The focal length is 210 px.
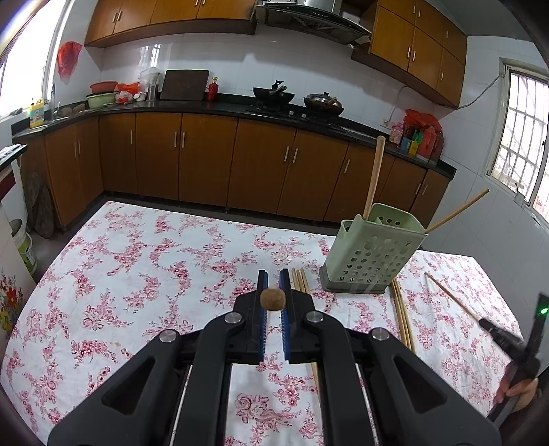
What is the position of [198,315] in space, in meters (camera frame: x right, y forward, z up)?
(-0.097, 0.242, -0.118)

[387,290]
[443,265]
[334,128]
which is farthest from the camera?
[334,128]

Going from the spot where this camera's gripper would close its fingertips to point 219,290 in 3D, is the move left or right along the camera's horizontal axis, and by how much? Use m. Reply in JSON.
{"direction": "left", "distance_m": 0.077}

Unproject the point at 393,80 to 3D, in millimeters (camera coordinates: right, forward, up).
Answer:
(1167, 1477, 1393)

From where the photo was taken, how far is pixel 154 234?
34.0cm

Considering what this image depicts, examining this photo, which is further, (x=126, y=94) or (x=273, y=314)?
(x=126, y=94)

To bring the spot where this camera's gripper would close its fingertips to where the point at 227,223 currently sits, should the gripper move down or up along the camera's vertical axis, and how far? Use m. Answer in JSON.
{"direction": "up", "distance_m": 0.035}

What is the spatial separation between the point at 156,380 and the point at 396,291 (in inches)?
16.23

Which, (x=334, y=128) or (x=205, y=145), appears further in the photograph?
(x=334, y=128)

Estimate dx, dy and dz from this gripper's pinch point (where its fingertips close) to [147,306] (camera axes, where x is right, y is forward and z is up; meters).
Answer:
(-0.166, 0.097, -0.075)

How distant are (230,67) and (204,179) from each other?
1.035m

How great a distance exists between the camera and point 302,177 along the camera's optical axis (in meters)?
1.446

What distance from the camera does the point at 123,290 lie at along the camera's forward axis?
23.0 cm

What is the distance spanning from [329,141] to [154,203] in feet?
4.583

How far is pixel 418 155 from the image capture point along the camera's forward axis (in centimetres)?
160.1

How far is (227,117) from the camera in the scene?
3.903ft

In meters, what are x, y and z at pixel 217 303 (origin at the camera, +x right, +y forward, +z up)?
(-0.077, 0.265, -0.108)

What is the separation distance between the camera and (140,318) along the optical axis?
8.22 inches

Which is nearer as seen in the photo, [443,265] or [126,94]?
[443,265]

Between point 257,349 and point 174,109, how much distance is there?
1471 millimetres

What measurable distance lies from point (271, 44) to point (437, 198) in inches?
80.90

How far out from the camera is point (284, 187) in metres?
1.481

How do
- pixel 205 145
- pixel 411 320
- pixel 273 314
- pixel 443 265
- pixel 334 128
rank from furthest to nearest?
pixel 334 128, pixel 205 145, pixel 443 265, pixel 411 320, pixel 273 314

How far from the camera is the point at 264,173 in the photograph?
1.419m

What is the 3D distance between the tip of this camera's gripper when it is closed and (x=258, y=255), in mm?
231

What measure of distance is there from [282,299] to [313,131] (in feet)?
4.460

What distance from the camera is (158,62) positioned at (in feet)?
4.283
